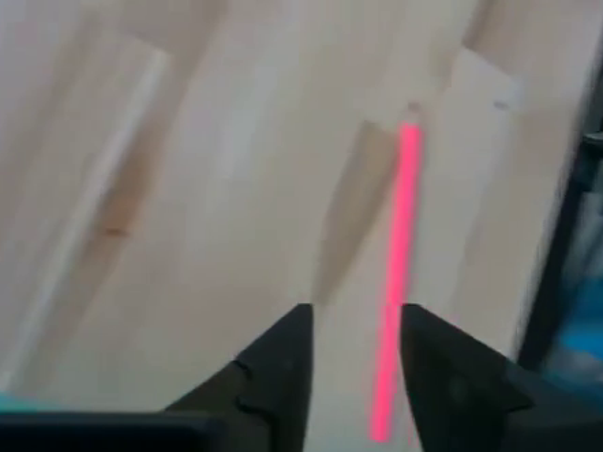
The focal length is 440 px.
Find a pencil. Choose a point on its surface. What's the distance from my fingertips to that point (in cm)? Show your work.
Where the fingertips would meet: at (364, 327), depth ≈ 11.0 cm
Pencil: at (392, 273), depth ≈ 22.9 cm
Ahead = object depth - fingertip depth = 22.9 - 11.0 = 11.9 cm
Right of the fingertips ≈ 2.5 cm
Down from the fingertips ≈ -0.7 cm
Distance = √(ahead² + right² + down²) = √(11.9² + 2.5² + (-0.7)²) = 12.2 cm
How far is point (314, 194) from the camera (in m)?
0.22
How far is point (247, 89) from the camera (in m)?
0.21
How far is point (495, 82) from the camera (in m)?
0.26
